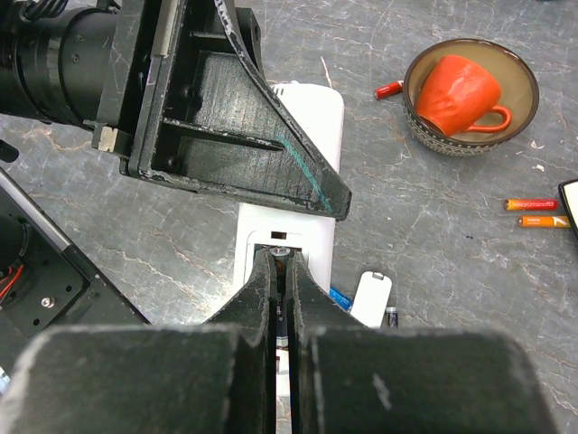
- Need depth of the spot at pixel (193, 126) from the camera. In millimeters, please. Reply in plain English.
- The spot at pixel (193, 126) is at a depth of 142 mm.
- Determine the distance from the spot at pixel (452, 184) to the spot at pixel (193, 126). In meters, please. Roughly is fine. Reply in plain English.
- The distance from the spot at pixel (452, 184) to the spot at pixel (193, 126) is 0.28 m.
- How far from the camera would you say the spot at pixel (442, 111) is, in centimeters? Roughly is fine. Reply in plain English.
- The spot at pixel (442, 111) appears at a camera distance of 31 cm.
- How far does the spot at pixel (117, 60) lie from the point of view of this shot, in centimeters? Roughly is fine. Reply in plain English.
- The spot at pixel (117, 60) appears at a camera distance of 14 cm.
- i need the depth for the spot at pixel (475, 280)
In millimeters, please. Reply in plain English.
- The z-distance from the camera to the spot at pixel (475, 280) is 311 mm.
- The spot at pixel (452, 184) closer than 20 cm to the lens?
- no
